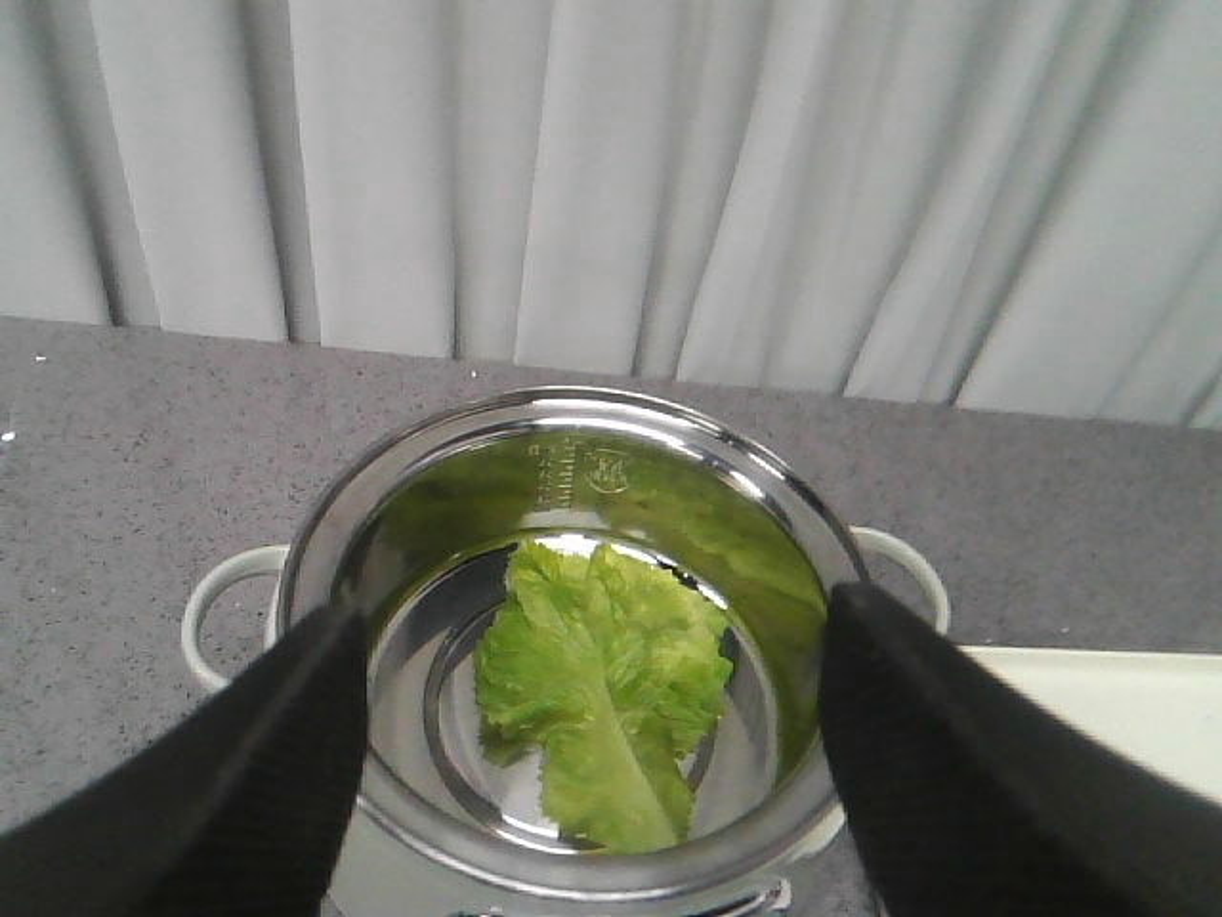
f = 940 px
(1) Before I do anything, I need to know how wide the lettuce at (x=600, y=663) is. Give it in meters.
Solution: 0.106m
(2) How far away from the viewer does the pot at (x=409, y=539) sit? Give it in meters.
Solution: 0.429m
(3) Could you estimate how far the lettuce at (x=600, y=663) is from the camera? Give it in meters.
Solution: 0.412m
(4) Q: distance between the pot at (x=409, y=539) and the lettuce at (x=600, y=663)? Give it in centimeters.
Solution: 10.2cm
